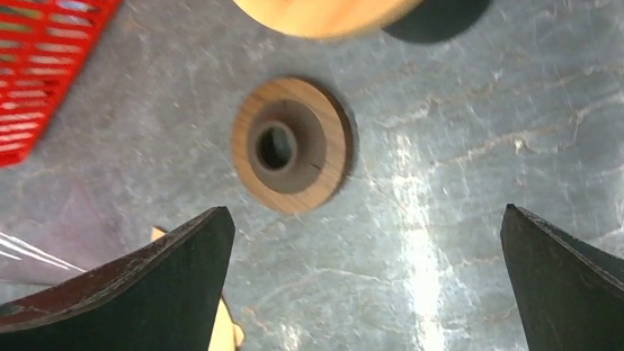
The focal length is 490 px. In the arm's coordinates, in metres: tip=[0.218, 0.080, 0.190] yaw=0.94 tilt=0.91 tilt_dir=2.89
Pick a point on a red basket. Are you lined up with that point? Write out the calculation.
Red basket: at (3, 15)
Going straight down, the gripper lands at: (489, 173)
Gap right in the picture: about -0.326 m
Gap up in the picture: about 0.115 m
Picture right, in the arm's axes = (cos(yaw), sin(yaw)) = (cos(0.94), sin(0.94)) = (0.590, 0.808)
Picture up, in the arm's axes = (-sin(yaw), cos(yaw)) = (-0.808, 0.590)
Move = gap right * picture right + gap up * picture up = -0.326 * (0.590, 0.808) + 0.115 * (-0.808, 0.590) = (-0.285, -0.196) m
Target = tip + move = (0.218, 0.080) + (-0.285, -0.196) = (-0.067, -0.116) m
Distance to move = sqrt((-0.285)^2 + (-0.196)^2) = 0.346 m
Lined up (within 0.02 m)? 0.346 >= 0.02, so no
